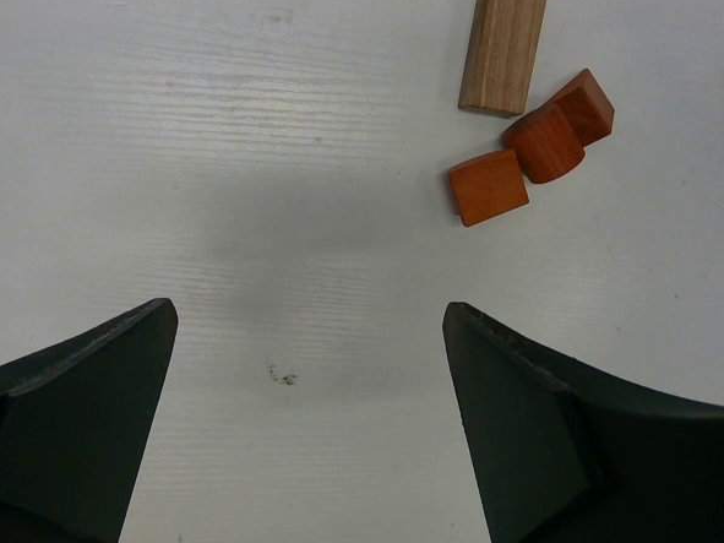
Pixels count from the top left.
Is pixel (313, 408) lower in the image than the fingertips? Yes
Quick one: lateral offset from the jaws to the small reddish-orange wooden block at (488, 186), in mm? Right by 85 mm
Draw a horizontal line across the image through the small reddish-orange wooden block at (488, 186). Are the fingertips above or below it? Below
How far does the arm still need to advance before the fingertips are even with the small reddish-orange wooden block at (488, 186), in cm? 9.7 cm
